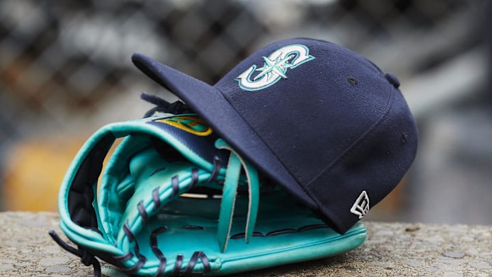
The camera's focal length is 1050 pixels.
the depth at the navy blue baseball cap? No need to be exact.
Answer:
About 796 millimeters.
What's the camera's distance to the baseball cap brim? No need to be exact.
Answer:
Roughly 779 millimeters from the viewpoint.
Range to pixel column 346, row 166? No need to be exact.
Answer:
About 799 millimeters from the camera.
